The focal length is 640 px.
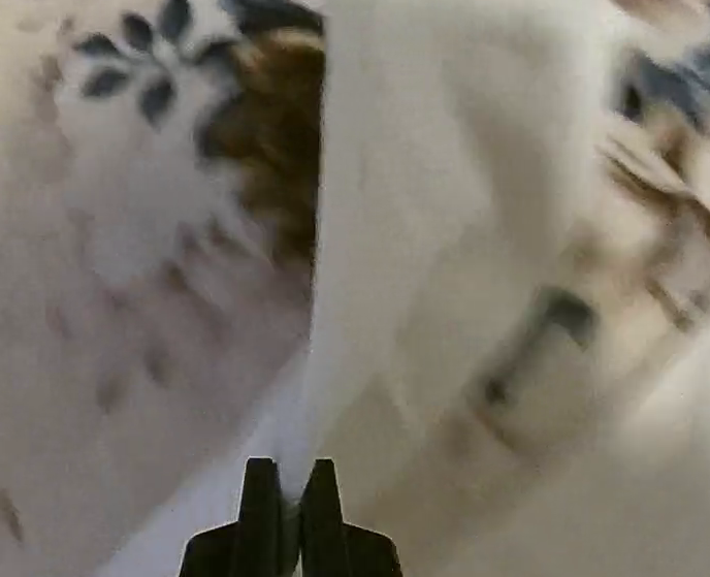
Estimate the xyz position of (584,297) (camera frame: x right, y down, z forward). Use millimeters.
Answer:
(107, 4, 283)

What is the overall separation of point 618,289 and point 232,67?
22.2 cm

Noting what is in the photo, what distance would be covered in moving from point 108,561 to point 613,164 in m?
0.328

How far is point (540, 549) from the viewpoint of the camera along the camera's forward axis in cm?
27.5

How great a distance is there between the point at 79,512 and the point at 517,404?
0.230 metres

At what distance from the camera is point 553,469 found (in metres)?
0.277

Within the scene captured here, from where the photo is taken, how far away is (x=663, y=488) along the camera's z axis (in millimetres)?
271

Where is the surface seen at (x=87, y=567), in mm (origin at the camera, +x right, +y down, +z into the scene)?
(-142, 151, 297)

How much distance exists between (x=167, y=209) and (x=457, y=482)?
19.4cm

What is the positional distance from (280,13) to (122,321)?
0.597 feet

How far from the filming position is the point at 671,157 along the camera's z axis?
288 mm

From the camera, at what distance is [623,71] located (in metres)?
0.295

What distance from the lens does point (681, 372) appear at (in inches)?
10.87

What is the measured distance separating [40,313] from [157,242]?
0.077m

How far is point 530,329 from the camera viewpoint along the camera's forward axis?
0.283 m

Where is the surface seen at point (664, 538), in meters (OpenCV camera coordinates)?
(0.155, 0.120, 0.269)

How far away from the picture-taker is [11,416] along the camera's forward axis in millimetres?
307

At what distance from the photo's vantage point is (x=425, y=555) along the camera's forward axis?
27.8 centimetres
